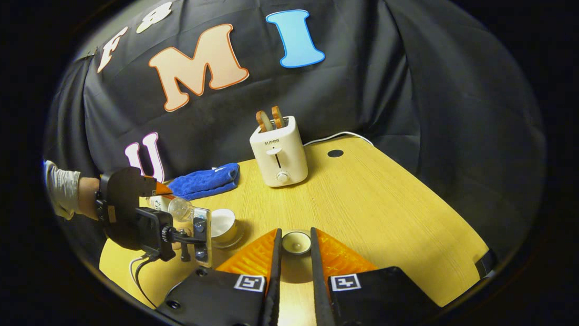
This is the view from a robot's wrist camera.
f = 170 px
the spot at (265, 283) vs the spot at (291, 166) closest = The spot at (265, 283)
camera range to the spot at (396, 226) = 23.2 cm
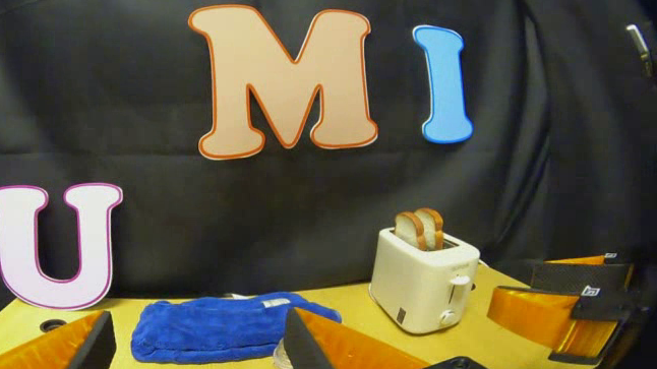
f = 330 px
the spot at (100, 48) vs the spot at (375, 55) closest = The spot at (100, 48)
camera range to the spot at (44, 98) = 39.4 cm
